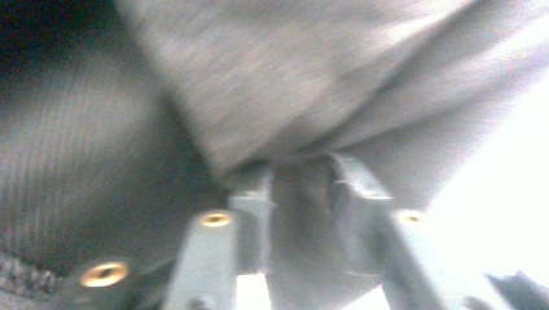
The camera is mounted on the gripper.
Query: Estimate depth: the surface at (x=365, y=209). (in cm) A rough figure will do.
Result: 7 centimeters
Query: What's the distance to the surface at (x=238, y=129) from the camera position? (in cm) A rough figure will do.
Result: 10 centimeters
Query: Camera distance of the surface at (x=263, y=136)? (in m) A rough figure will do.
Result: 0.10 meters
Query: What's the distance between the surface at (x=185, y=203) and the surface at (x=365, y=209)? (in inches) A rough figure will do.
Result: 3 inches
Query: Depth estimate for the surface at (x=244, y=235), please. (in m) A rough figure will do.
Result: 0.08 meters
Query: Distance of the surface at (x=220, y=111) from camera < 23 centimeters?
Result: yes
